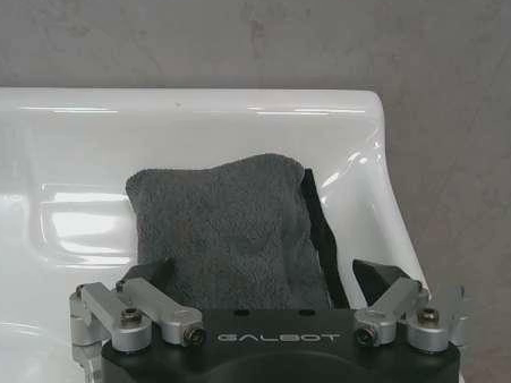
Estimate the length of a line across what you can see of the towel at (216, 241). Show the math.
Physical size ≈ 10.5 cm
Opposite edges: (137, 252), (328, 227)
Size in pixels = sqrt((328 - 137)^2 + (252 - 227)^2) = 193 px
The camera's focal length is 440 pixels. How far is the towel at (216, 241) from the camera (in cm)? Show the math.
Distance from the camera = focal length * physical size / size in pixels = 440 * 10.5 / 193 = 23.9 cm
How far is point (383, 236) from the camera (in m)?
0.240
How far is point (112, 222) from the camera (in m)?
0.265
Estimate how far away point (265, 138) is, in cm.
26.7
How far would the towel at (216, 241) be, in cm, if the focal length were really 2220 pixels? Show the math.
Distance from the camera = focal length * physical size / size in pixels = 2220 * 10.5 / 193 = 120.8 cm
